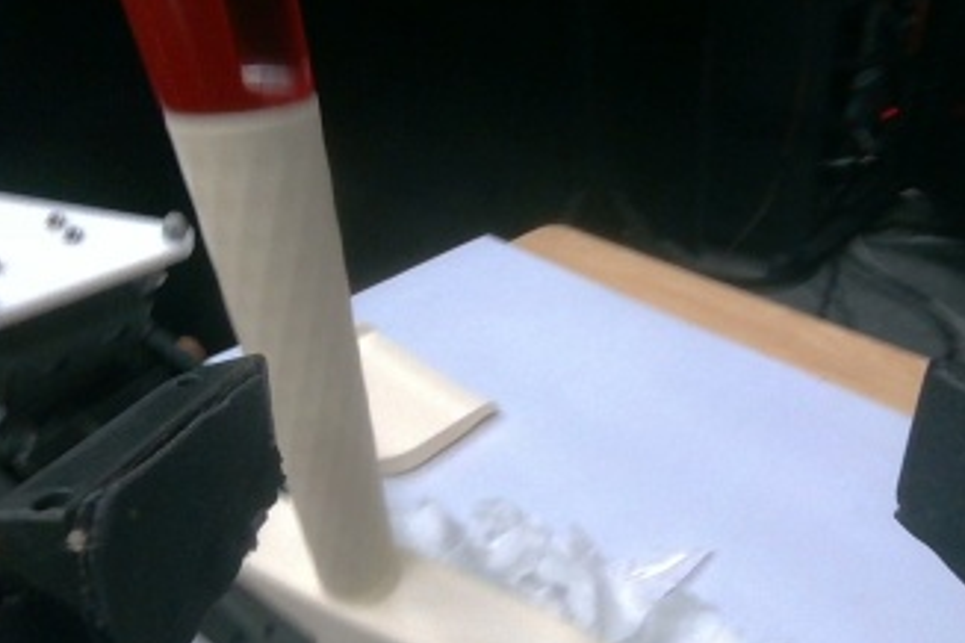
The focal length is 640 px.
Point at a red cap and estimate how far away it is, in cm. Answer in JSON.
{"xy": [219, 39], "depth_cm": 8.8}
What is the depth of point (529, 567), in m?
0.324
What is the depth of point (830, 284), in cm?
171.9
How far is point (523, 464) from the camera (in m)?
0.422
